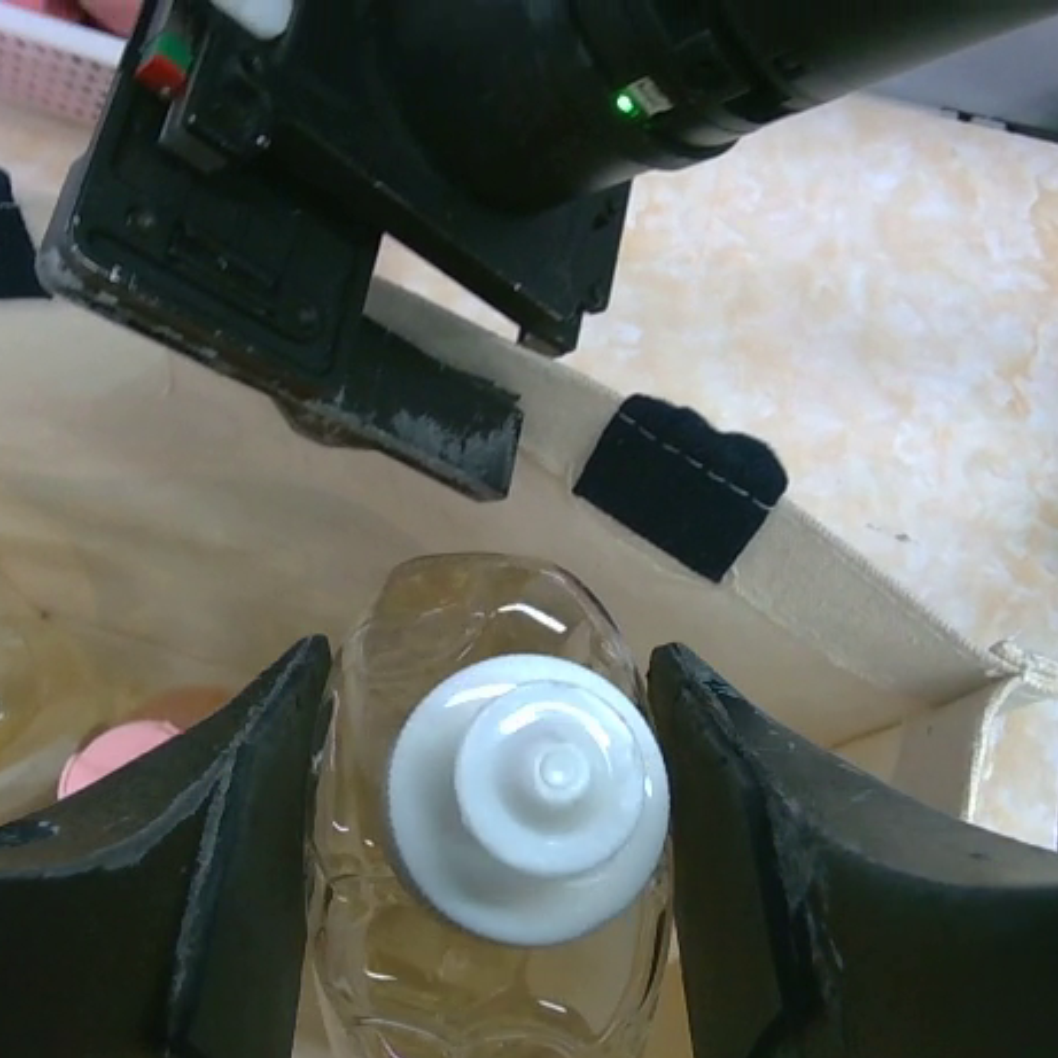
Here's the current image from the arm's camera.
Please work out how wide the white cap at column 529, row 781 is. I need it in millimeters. I'd put it at 32 mm.
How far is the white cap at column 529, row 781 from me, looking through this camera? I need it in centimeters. That's 9.7 cm.
